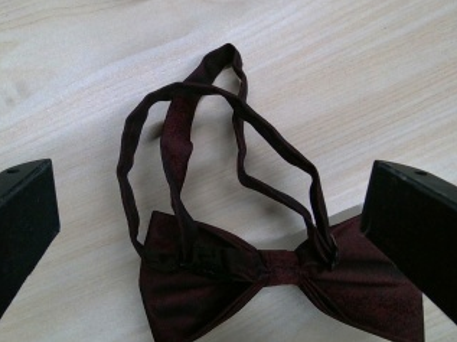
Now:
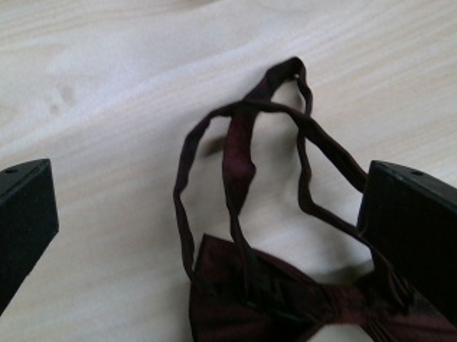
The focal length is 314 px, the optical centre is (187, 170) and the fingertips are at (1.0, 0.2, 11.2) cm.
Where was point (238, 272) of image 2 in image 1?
[179, 241]
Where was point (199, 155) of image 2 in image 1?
[146, 138]
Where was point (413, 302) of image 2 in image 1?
[334, 257]
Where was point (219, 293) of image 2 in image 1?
[163, 262]
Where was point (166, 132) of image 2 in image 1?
[115, 118]
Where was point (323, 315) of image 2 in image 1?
[259, 275]
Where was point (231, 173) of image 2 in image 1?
[169, 151]
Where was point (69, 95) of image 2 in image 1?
[23, 88]
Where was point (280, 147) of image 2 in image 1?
[221, 129]
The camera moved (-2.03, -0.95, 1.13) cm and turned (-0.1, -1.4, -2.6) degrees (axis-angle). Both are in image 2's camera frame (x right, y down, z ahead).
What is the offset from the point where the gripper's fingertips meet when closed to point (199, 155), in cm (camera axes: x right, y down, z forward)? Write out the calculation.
Same point in image 1: (146, 138)
Lens distortion: small
Without the rotation = (146, 138) rotated by (0.1, 1.4, 2.6) degrees = (155, 136)
Disparity in x = 155 - 199 = -44 px
Pixels from centre = 155 - 187 = -32 px
Depth = (focal length * move right - pixels from centre * move ahead) / disparity = (314 * (-2.03) - (-32) * 1.13) / (-44) = (-637.42 - (-36.16)) / (-44) = -601.26 / (-44) = 13.7 cm
Right of the camera = (x - centre x) * depth / focal length = (199 - 187) * 13.7 / 314 = 0.5 cm
Down from the camera = (y - centre y) * depth / focal length = (155 - 170) * 13.7 / 314 = -0.7 cm
Offset = (right, down, depth) - fingertips = (0.5, -0.7, 13.7) - (1.0, 0.2, 11.2) = (-0.5, -0.9, 2.5) cm
Would the fingertips close on that exact spot? no
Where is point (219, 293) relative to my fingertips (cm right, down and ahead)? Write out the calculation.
Same point in image 1: (163, 262)
Lens distortion: small
Without the rotation = (163, 262) rotated by (0.1, 1.4, 2.6) degrees = (167, 260)
Disparity in x = 167 - 219 = -52 px
Pixels from centre = 167 - 187 = -20 px
Depth = (focal length * move right - pixels from centre * move ahead) / disparity = (314 * (-2.03) - (-20) * 1.13) / (-52) = (-637.42 - (-22.6)) / (-52) = -614.82 / (-52) = 11.8 cm
Right of the camera = (x - centre x) * depth / focal length = (219 - 187) * 11.8 / 314 = 1.2 cm
Down from the camera = (y - centre y) * depth / focal length = (293 - 170) * 11.8 / 314 = 4.6 cm
Offset = (right, down, depth) - fingertips = (1.2, 4.6, 11.8) - (1.0, 0.2, 11.2) = (0.2, 4.4, 0.6) cm
Would the fingertips close on that exact spot? no
